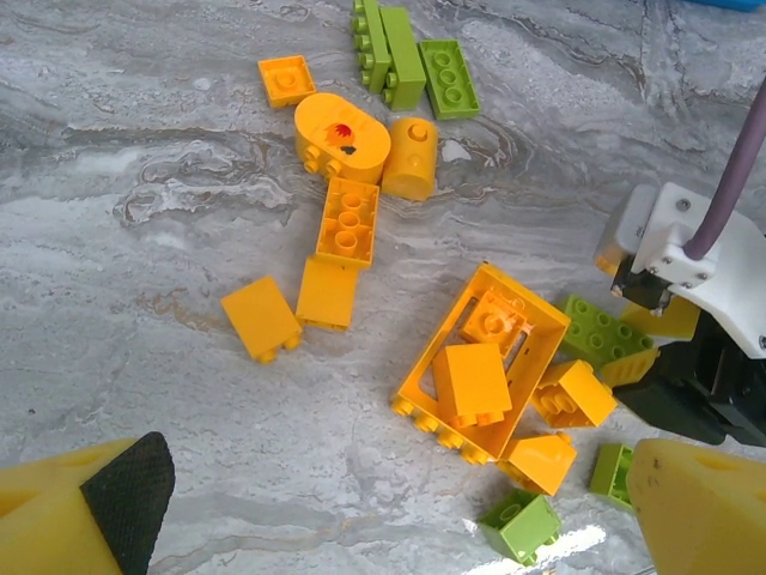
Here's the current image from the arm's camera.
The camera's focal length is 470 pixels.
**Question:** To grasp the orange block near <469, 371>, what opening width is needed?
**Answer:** 3.9 cm.

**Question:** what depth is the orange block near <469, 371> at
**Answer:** 25.8 cm.

